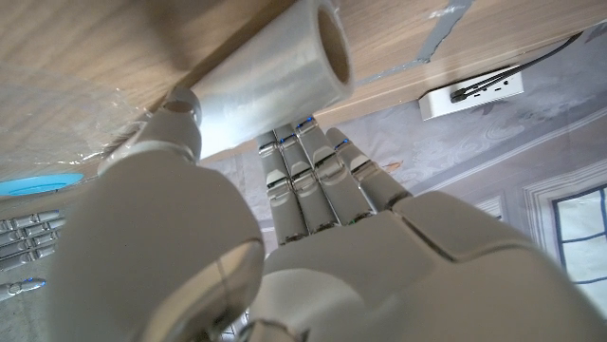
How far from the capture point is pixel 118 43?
9.2cm

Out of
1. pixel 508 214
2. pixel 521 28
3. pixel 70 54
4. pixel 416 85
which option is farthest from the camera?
pixel 508 214

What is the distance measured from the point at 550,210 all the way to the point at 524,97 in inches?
8.24

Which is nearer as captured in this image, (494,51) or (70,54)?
(70,54)

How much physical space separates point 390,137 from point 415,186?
119 mm

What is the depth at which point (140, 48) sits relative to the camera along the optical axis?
0.324 ft

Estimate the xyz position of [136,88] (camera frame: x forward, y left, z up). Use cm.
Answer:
(13.1, 10.1, 5.0)

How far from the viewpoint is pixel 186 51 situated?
0.358ft

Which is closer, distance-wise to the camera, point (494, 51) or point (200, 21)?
point (200, 21)

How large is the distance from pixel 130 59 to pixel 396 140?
492 mm

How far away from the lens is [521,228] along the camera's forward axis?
1.423 ft

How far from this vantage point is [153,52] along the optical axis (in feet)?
0.339

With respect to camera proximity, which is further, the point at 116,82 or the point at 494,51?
the point at 494,51

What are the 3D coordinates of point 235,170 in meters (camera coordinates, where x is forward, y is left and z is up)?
(0.599, 0.179, 0.015)

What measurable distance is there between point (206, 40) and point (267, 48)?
3.6 cm

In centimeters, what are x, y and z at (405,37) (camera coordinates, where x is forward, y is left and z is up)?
(15.8, -8.0, 9.5)

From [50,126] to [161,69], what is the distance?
0.108 m

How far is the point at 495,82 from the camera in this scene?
0.314 metres

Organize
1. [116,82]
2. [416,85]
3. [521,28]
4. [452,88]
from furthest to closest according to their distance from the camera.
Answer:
[452,88] > [416,85] > [521,28] > [116,82]

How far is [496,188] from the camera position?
43.9 cm

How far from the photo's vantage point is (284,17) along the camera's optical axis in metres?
0.093

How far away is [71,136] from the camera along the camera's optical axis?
0.178m

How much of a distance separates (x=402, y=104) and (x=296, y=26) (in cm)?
46.5
